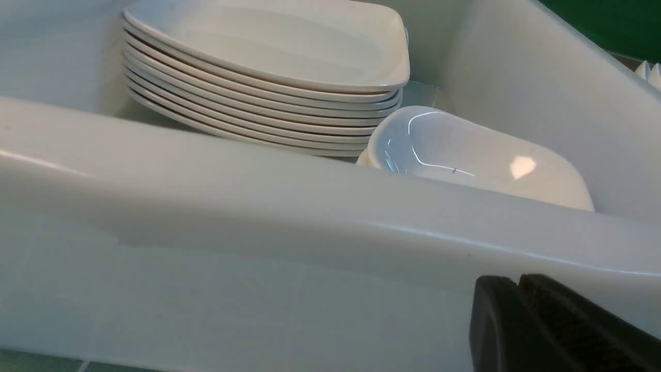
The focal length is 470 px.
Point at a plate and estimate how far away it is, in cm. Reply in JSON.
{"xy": [311, 44], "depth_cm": 45.2}
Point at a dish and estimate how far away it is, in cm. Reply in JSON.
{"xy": [427, 143], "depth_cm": 29.6}
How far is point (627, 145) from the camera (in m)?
0.283
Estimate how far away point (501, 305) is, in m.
0.100
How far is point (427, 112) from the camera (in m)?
0.297
